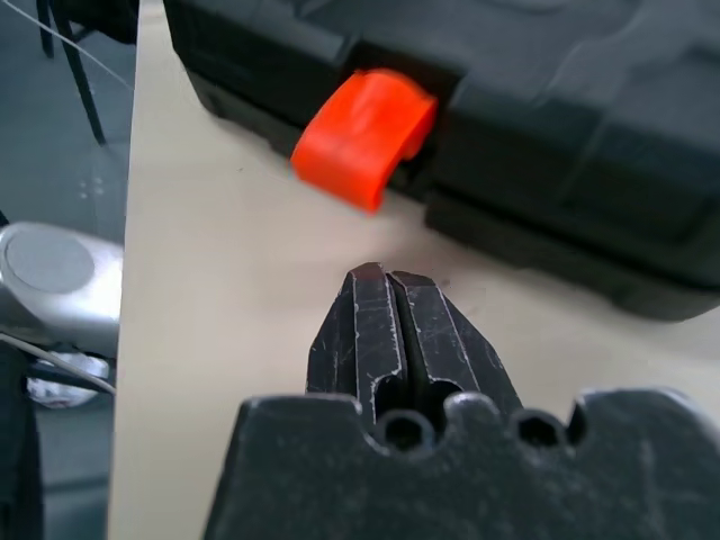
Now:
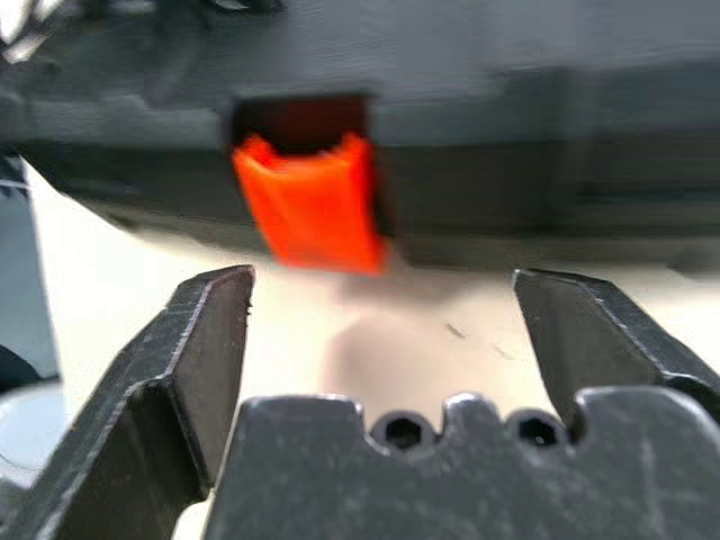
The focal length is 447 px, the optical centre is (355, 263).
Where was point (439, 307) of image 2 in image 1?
[434, 260]
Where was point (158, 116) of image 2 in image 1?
[298, 25]
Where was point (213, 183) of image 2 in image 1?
[313, 92]
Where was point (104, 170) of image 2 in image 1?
[231, 50]
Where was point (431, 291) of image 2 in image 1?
[433, 247]
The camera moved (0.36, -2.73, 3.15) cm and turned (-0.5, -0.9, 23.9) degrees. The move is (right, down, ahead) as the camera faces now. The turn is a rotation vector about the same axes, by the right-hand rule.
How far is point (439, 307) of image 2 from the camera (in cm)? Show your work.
Match in image 1: (434, 260)
Lens distortion: small
Without the rotation = (434, 260) rotated by (0.5, 0.9, -23.9) degrees = (432, 223)
Disparity in y = 223 - 307 = -84 px
Pixels from centre = 223 - 263 = -40 px
Depth = (focal length · move down - pixels from centre · move ahead) / disparity = (447 · (-2.73) - (-40) · 3.15) / (-84) = (-1220.31 - (-126)) / (-84) = -1094.31 / (-84) = 13.0 cm
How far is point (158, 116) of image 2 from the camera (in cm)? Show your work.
Match in image 1: (298, 25)
Lens distortion: small
Without the rotation = (298, 25) rotated by (0.5, 0.9, -23.9) degrees = (212, 63)
Disparity in x = 212 - 158 = 54 px
Pixels from centre = 212 - 355 = -143 px
Depth = (focal length · move right - pixels from centre · move ahead) / disparity = (447 · 0.36 - (-143) · 3.15) / 54 = (160.92 - (-450.45)) / 54 = 611.37 / 54 = 11.3 cm
